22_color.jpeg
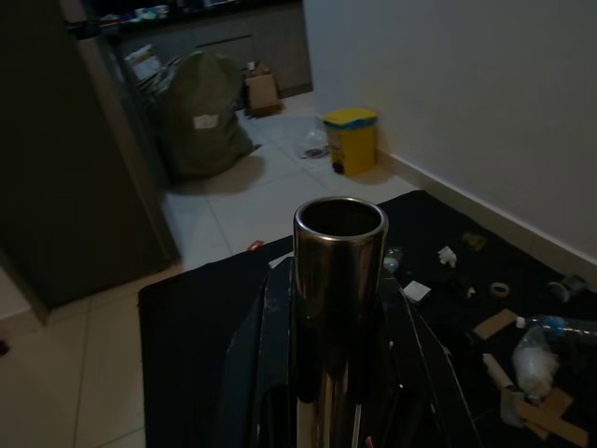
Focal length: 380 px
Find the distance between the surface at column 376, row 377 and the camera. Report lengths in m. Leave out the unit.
0.075

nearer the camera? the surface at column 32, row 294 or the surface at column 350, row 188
surface at column 32, row 294

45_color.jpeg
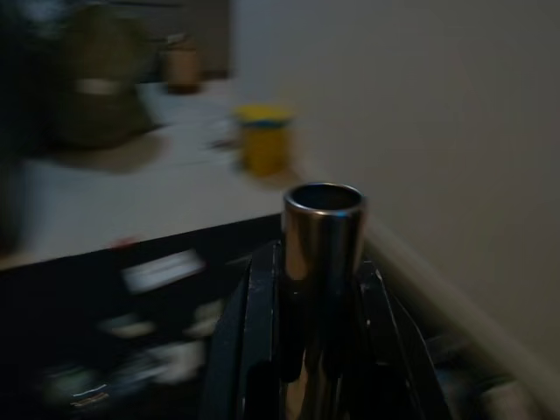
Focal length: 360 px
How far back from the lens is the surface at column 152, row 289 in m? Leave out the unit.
0.873

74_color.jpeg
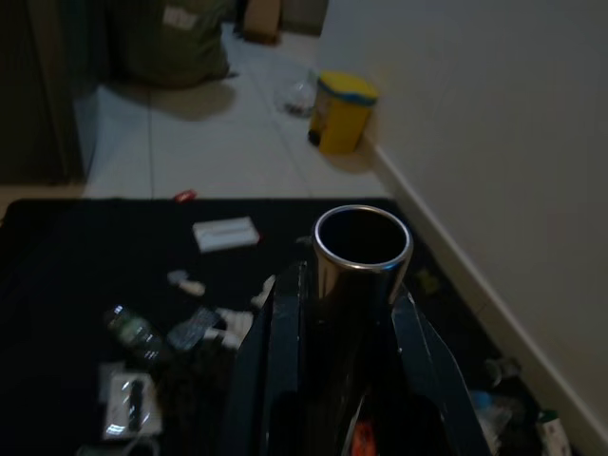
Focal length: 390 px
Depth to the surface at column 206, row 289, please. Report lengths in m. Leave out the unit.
0.825

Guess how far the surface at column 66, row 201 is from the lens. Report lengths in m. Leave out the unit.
0.911

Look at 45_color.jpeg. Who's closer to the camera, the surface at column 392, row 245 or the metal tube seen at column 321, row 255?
metal tube seen at column 321, row 255

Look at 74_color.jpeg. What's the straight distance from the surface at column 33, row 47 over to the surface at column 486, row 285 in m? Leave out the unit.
1.121

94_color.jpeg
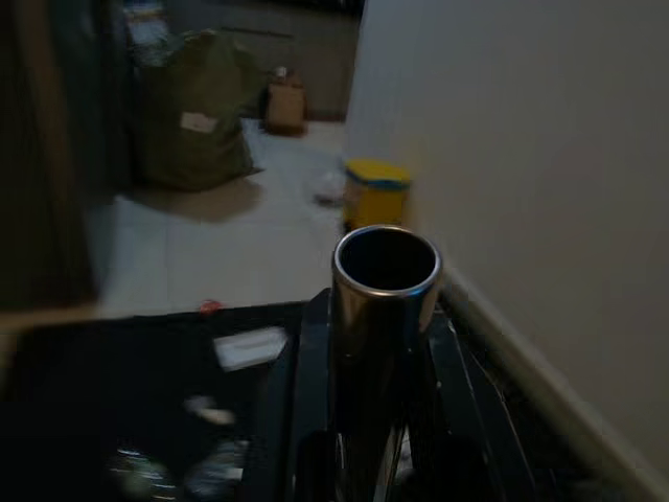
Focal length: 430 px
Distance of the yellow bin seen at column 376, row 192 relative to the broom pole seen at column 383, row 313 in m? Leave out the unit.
1.244

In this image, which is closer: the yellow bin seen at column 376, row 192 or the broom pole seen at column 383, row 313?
broom pole

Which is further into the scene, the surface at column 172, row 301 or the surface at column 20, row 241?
surface at column 172, row 301

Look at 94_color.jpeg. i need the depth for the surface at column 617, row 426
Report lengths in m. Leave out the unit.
0.794

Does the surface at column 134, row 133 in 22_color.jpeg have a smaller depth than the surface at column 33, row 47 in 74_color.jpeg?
no

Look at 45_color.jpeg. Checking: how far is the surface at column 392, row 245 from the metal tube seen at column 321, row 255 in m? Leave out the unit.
0.950

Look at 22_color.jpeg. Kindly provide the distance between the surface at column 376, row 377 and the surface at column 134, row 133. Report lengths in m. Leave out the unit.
1.114

